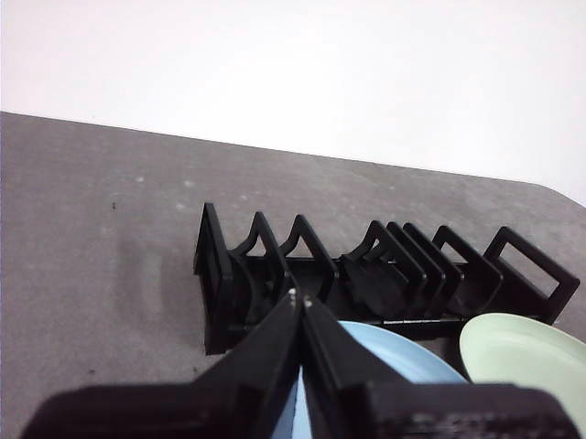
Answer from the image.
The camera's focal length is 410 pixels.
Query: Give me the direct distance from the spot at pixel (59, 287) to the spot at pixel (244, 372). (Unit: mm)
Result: Roughly 344 millimetres in a straight line.
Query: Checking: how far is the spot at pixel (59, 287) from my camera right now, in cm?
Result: The camera is 36 centimetres from the spot at pixel (59, 287).
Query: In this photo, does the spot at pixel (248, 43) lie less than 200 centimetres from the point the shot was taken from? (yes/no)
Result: yes
